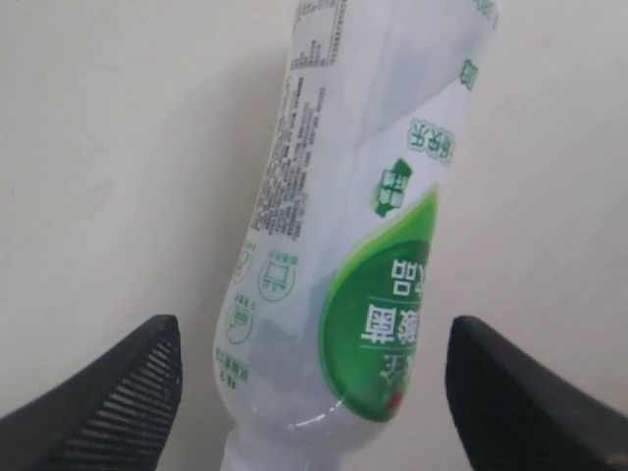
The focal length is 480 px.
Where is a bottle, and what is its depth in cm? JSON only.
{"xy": [343, 246], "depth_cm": 12.9}
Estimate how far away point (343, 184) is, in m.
0.130
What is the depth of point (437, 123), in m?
0.132
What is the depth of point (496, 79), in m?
0.184
